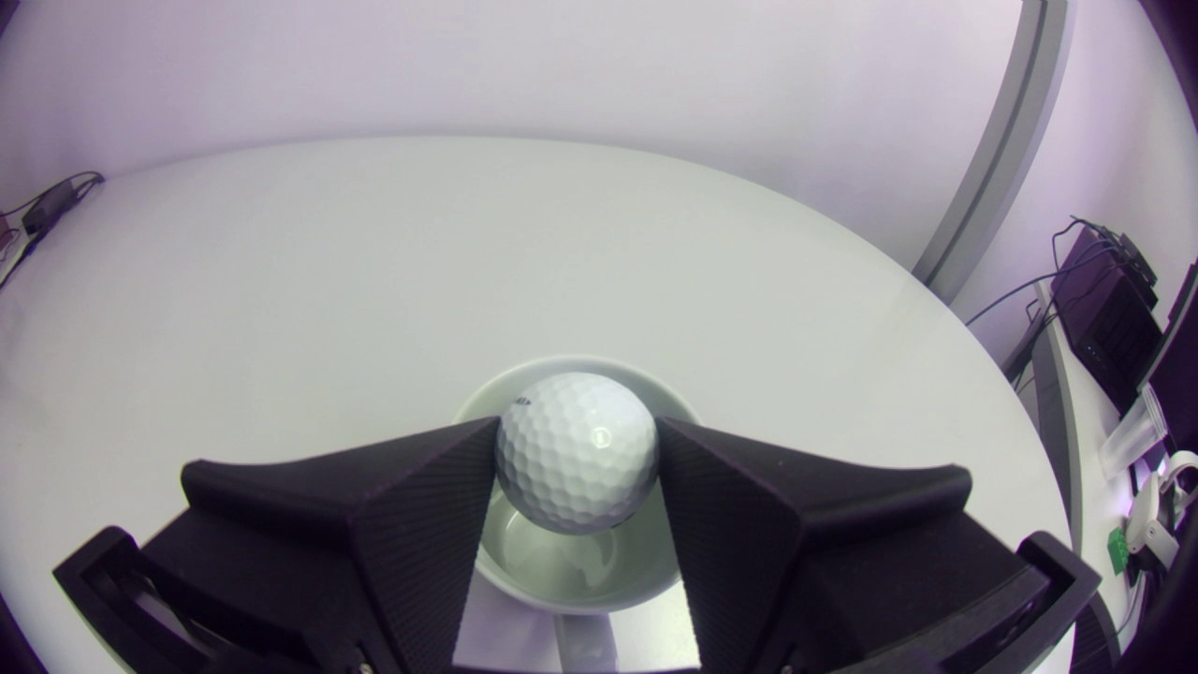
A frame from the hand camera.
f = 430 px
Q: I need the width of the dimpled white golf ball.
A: Best guess: 0.048 metres.
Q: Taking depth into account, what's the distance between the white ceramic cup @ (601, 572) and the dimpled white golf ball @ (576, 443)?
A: About 0.101 metres apart.
